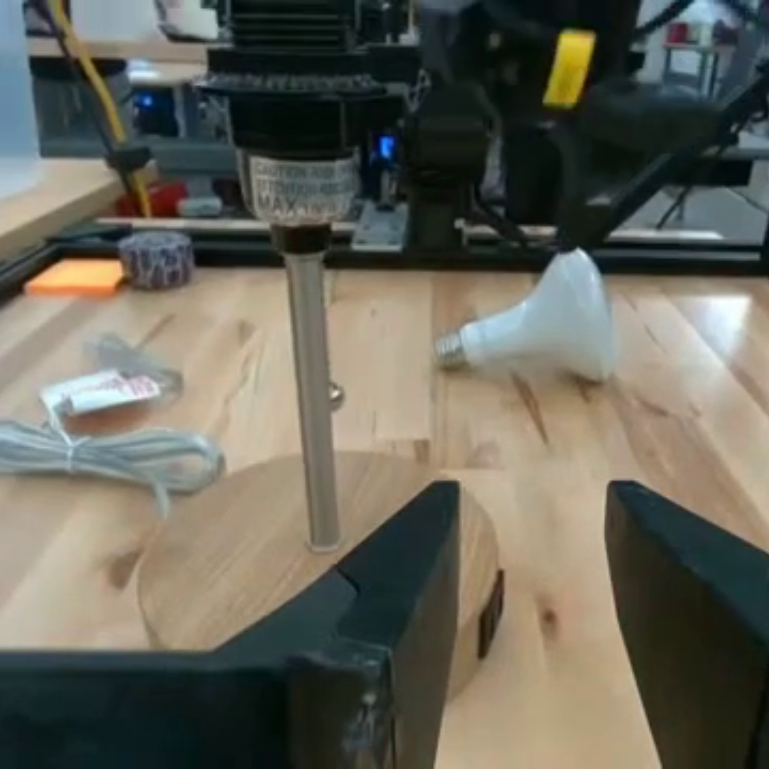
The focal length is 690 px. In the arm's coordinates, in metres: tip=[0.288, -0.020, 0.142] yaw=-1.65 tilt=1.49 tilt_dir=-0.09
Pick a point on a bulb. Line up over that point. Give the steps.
Bulb: at (552, 332)
Where the gripper would land: below the picture
Error right in the picture ≈ 0.041 m
Error up in the picture ≈ 0.352 m
Picture right, in the arm's axes = (cos(yaw), sin(yaw)) = (cos(-1.65), sin(-1.65)) = (-0.079, -0.997)
Picture up, in the arm's axes = (-sin(yaw), cos(yaw)) = (0.997, -0.079)
Move = error right × picture right + error up × picture up = 0.041 × (-0.079, -0.997) + 0.352 × (0.997, -0.079) = (0.348, -0.069) m
Target = tip + move = (0.288, -0.020) + (0.348, -0.069) = (0.636, -0.089) m
Distance to move = √(0.348² + (-0.069)²) = 0.355 m
Lined up already (within 0.02 m)? 0.355 ≥ 0.02, so no
